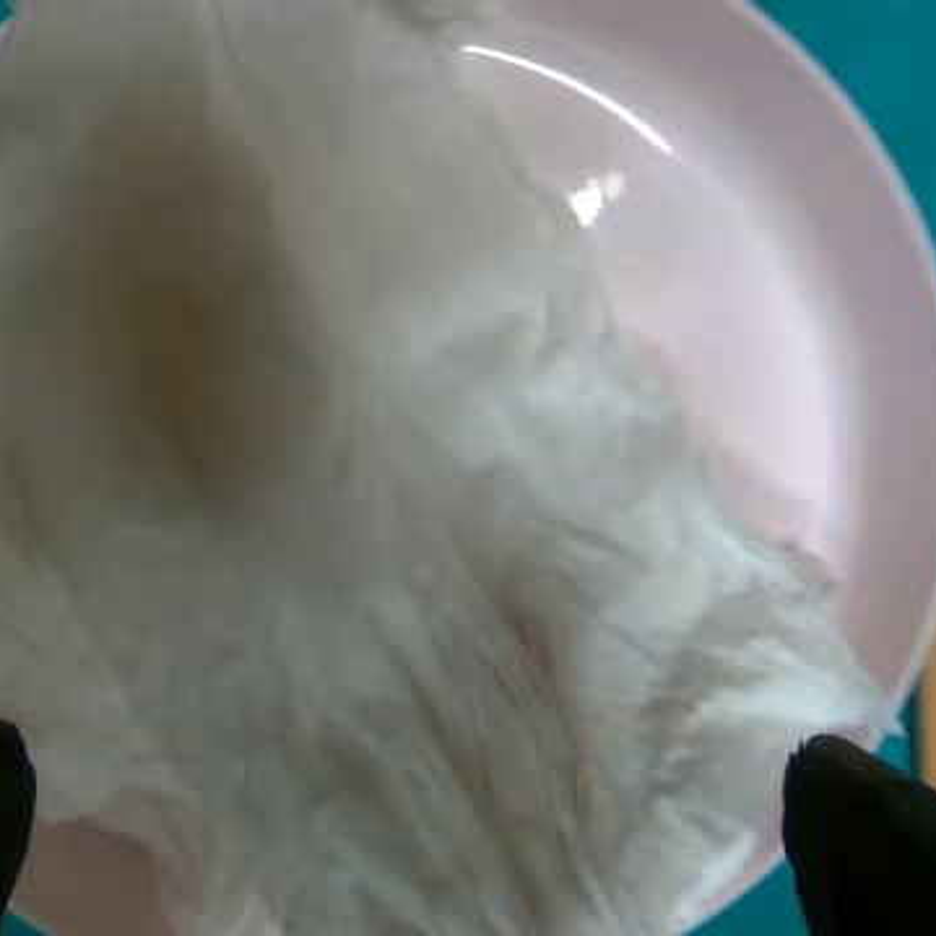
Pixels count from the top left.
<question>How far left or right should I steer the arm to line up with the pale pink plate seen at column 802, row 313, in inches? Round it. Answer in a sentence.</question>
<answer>The lateral move that lines the hand up with the pale pink plate seen at column 802, row 313 is 3 in to the right.</answer>
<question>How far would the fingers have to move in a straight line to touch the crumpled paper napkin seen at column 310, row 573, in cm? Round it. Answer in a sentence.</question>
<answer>Right now, the crumpled paper napkin seen at column 310, row 573 is 5 cm from the gripper tips.</answer>
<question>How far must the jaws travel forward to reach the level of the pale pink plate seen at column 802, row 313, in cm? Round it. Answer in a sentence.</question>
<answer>Looking down the gripper's axis, the fingertips are behind the pale pink plate seen at column 802, row 313 by 8 cm.</answer>
